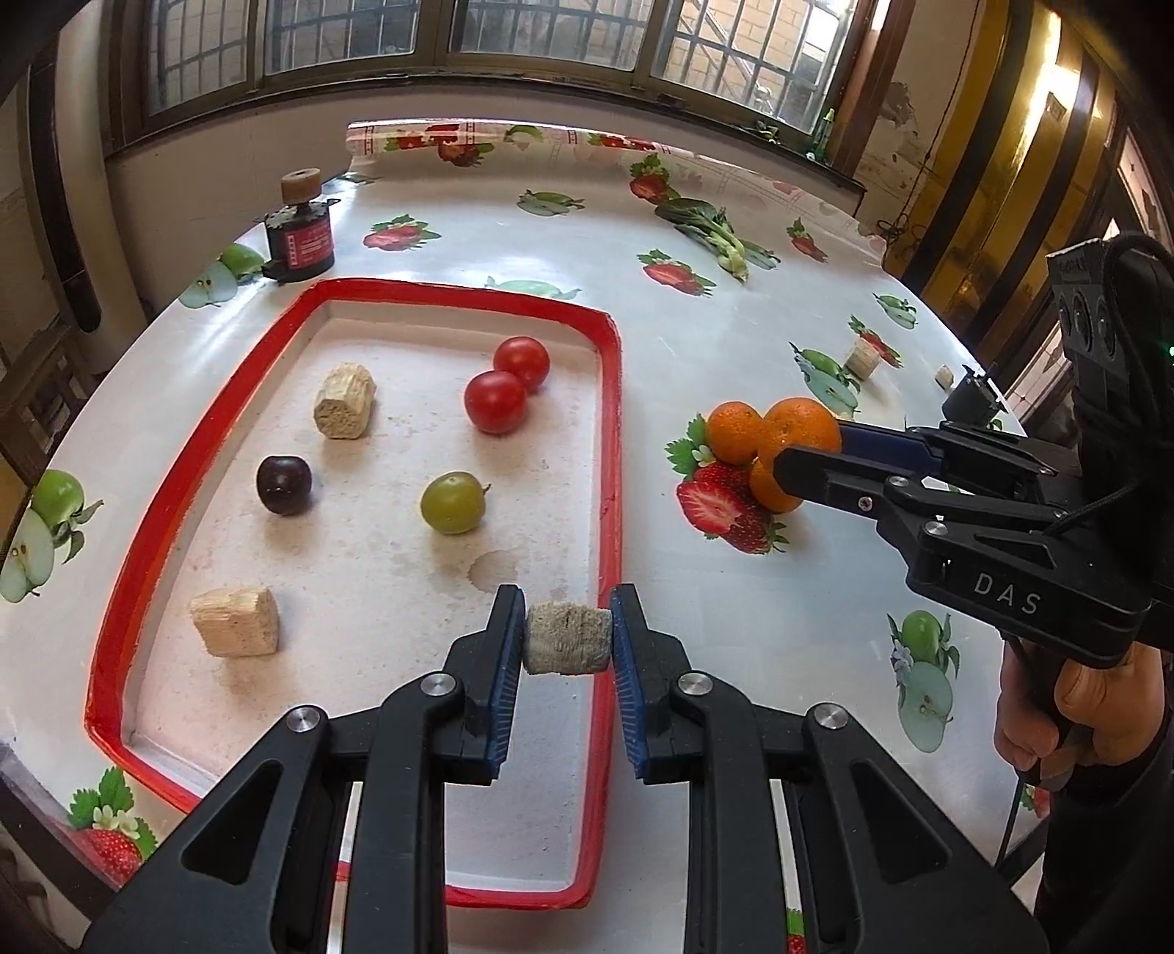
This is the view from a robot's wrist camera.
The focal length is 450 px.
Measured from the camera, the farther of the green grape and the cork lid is the cork lid.
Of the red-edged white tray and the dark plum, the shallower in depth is the dark plum.
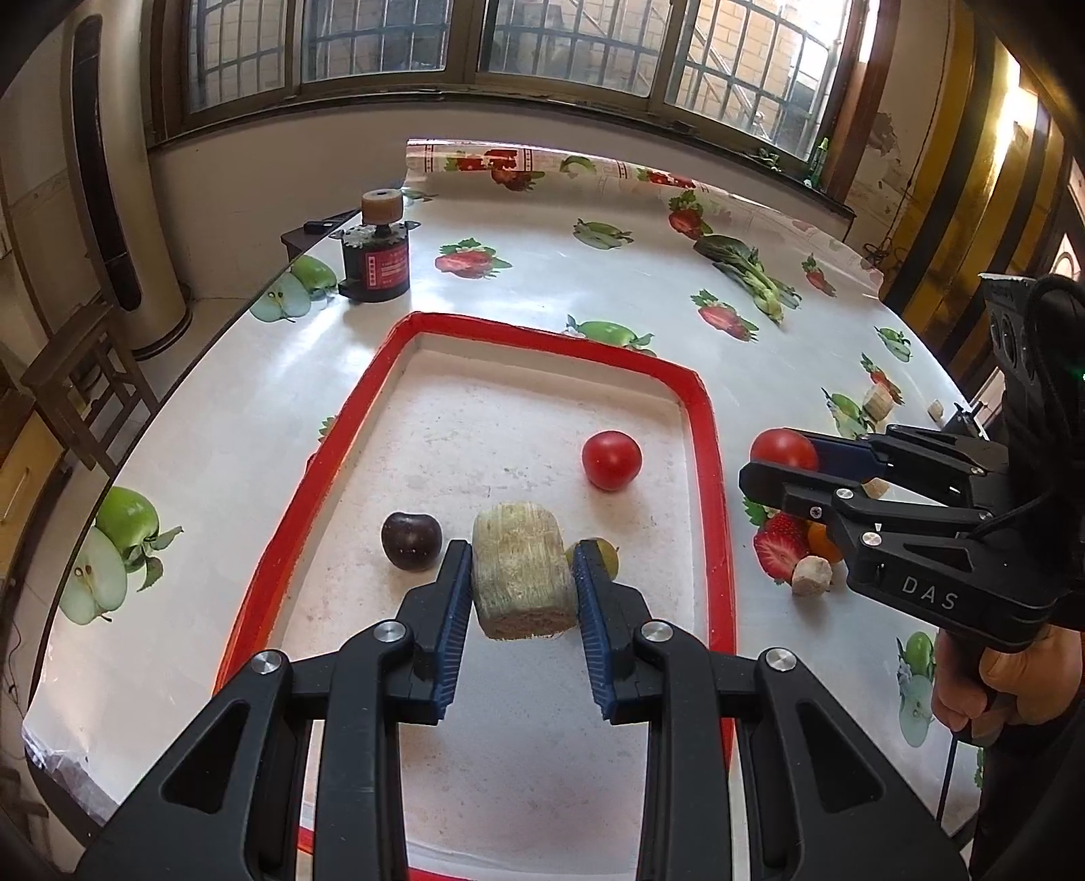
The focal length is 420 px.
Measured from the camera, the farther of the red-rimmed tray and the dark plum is the red-rimmed tray.
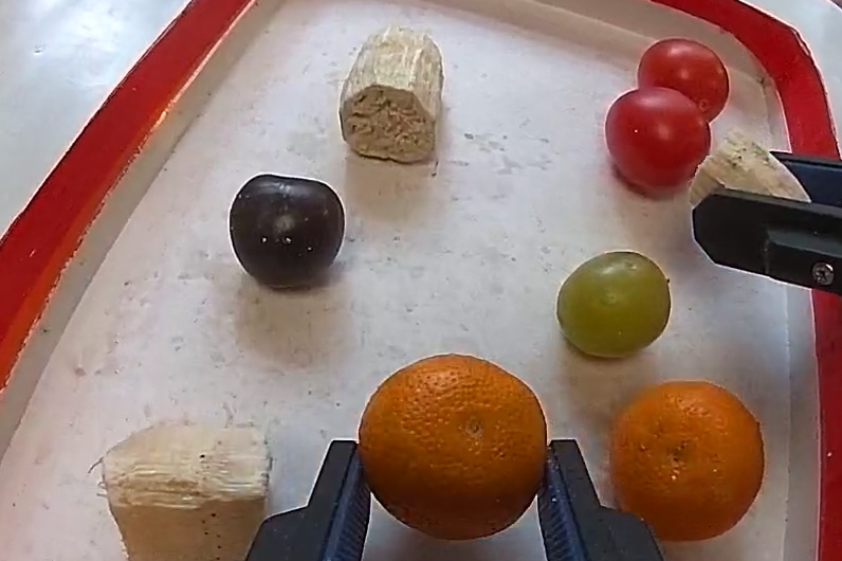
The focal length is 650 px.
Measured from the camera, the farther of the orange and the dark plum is the dark plum.
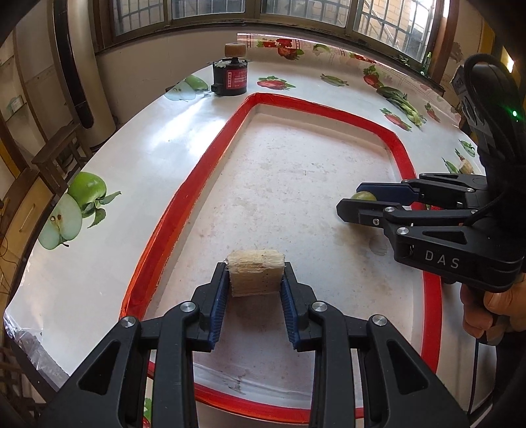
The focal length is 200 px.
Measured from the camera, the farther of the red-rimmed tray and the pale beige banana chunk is the red-rimmed tray.
